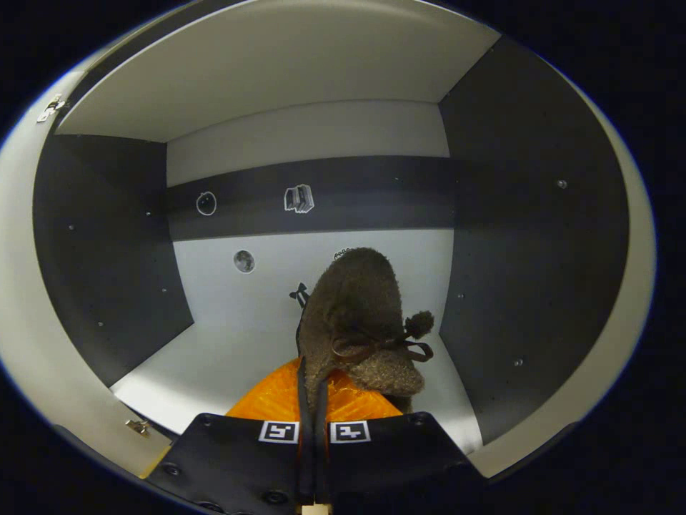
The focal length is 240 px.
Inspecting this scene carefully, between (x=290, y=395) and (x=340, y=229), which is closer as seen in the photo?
(x=290, y=395)

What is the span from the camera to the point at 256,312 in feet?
1.230

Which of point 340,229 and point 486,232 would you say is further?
point 340,229

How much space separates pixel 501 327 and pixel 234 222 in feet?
1.281

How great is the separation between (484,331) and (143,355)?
0.493 meters

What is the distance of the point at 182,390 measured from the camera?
0.199 meters

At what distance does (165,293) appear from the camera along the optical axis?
321 millimetres

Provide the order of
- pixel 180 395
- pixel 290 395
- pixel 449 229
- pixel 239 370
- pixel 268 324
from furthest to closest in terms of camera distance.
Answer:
pixel 268 324
pixel 449 229
pixel 239 370
pixel 180 395
pixel 290 395

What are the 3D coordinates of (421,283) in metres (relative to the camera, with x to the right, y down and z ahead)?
(0.123, 0.045, 0.341)

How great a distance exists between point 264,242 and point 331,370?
273mm

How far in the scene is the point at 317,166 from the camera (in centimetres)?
30.3

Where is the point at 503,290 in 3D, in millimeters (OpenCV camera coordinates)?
(160, 34, 184)

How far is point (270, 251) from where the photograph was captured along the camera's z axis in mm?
341

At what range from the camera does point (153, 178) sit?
0.281 metres

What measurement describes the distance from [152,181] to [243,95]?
23.5 cm

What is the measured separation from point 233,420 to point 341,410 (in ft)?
0.154

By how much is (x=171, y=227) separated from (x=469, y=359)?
0.534m

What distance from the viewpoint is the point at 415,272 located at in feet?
1.104

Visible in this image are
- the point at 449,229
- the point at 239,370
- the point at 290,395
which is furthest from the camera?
the point at 449,229

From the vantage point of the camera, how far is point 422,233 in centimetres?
32.0

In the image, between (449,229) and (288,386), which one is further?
(449,229)

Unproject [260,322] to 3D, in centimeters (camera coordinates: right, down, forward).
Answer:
(-14.7, 13.4, 38.0)

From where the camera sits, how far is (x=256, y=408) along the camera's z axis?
0.245ft
